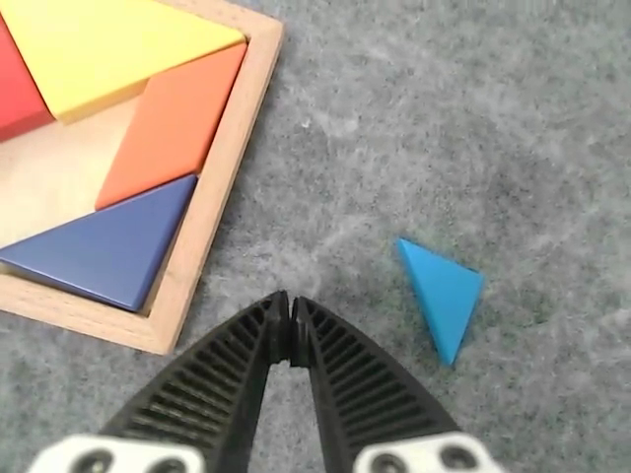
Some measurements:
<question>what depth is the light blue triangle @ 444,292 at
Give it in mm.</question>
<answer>Approximately 160 millimetres</answer>
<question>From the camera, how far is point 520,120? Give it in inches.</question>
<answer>Approximately 7.0 inches</answer>
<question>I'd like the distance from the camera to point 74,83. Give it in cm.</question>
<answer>Approximately 14.4 centimetres</answer>
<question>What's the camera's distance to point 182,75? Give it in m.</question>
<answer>Approximately 0.150 metres</answer>
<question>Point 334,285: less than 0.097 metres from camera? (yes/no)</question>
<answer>No</answer>
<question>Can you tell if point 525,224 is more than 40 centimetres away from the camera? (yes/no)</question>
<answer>No</answer>
